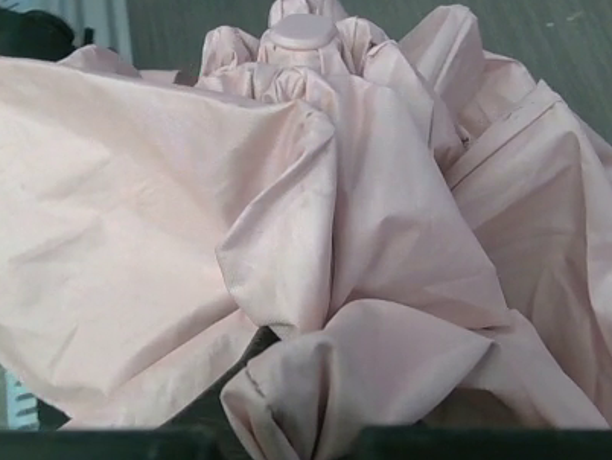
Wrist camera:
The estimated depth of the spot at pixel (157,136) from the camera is 13.8 cm.
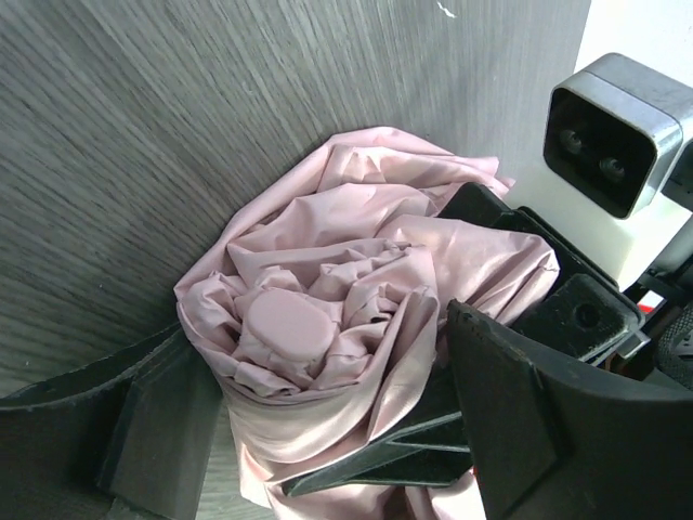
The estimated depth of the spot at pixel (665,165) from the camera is 13.0 cm.
